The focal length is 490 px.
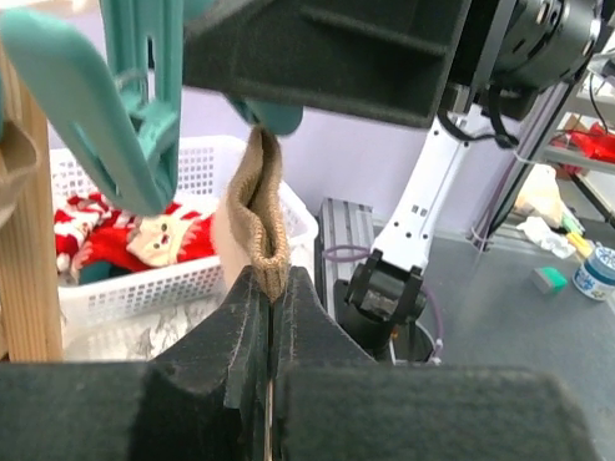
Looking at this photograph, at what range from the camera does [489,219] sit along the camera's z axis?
0.874 metres

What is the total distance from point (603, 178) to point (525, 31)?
3387mm

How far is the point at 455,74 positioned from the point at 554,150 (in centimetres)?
132.7

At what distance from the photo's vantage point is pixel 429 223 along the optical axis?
0.540 meters

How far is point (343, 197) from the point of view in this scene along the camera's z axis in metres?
0.902

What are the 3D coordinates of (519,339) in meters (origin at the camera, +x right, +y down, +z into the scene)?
(0.316, 0.162, 0.735)

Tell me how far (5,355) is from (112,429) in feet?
1.594

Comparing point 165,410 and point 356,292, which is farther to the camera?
point 356,292

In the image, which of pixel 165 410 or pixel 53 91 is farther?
pixel 53 91

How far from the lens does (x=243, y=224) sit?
0.419 feet

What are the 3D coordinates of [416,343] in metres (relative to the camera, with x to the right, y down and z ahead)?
(0.149, 0.155, 0.680)

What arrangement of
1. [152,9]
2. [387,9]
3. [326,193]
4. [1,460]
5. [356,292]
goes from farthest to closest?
[326,193], [356,292], [387,9], [152,9], [1,460]

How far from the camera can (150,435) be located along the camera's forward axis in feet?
0.118

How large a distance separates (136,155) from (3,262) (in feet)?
1.100

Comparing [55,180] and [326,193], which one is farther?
[326,193]

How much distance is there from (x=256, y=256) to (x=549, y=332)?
766 millimetres

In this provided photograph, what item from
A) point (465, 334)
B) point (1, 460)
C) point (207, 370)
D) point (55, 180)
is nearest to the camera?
point (1, 460)

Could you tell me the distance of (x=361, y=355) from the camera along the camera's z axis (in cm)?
8.2

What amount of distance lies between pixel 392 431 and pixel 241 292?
8.6 cm

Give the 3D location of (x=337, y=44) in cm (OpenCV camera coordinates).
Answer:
(0.8, -5.1, 13.3)

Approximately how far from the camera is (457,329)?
0.721 m

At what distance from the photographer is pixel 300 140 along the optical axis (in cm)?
82.5

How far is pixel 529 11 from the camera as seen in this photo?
0.604 ft
